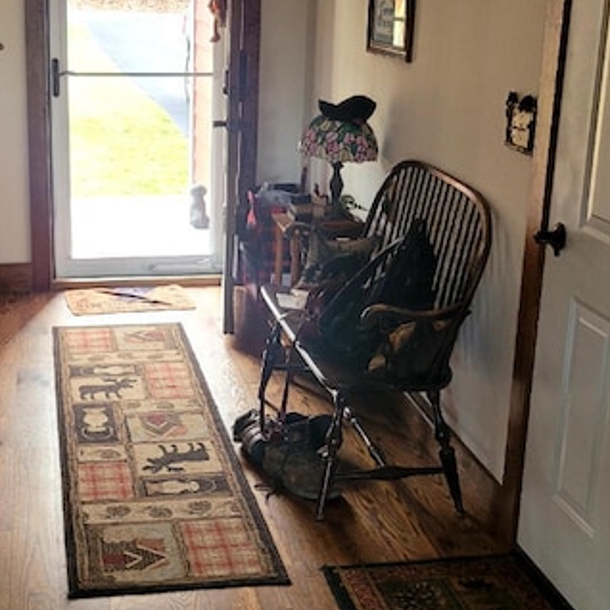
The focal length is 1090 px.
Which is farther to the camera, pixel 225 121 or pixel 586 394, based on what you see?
pixel 225 121

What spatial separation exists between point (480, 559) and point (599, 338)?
30.3 inches

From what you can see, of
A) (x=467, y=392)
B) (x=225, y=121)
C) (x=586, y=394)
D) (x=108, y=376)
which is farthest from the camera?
(x=225, y=121)

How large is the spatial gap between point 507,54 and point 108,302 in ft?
8.50

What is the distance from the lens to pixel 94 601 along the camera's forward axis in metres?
2.67

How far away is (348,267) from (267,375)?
0.45m

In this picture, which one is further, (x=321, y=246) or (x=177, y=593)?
(x=321, y=246)

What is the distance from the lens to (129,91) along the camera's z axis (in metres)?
5.05

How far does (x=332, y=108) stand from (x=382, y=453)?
4.18 ft

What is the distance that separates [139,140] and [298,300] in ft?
5.63

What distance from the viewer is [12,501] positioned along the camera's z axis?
123 inches

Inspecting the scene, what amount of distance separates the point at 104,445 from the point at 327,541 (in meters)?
0.89

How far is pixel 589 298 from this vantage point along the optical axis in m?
2.55

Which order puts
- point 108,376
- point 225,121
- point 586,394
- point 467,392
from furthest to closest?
1. point 225,121
2. point 108,376
3. point 467,392
4. point 586,394

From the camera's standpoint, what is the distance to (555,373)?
108 inches

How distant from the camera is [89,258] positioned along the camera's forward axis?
5.26 m

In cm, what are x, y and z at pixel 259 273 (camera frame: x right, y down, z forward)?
(-18, -13, 429)

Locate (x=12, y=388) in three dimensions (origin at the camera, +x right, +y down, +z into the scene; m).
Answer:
(-1.08, 0.31, 3.96)

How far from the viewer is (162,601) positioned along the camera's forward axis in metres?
2.70

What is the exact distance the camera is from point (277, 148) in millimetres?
5196

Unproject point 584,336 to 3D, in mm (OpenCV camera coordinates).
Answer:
(645, 72, 2590)

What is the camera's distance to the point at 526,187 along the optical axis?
289 centimetres

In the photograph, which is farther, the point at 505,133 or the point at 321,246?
the point at 321,246
